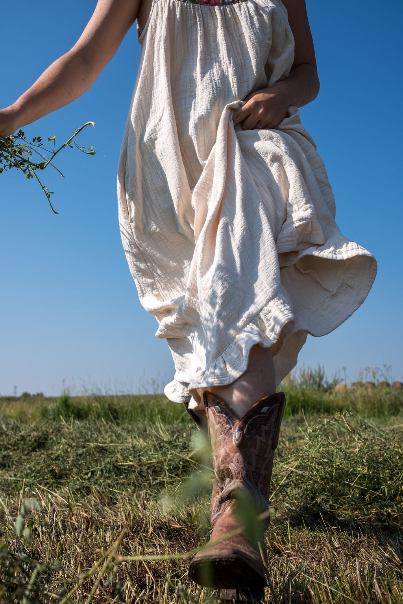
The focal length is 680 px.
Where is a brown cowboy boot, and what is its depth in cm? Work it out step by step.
Location: (232, 478)
Endpoints: (227, 589), (250, 407)
Apparent size = √((250 - 227)² + (589 - 407)²) = 183 px
True size ≈ 29.0 cm
Distance from the camera = focal length × true size / apparent size = 680 × 29.0 / 183 = 107.8 cm
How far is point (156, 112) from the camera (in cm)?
139.7
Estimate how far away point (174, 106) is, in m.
1.40
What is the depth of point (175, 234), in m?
1.42
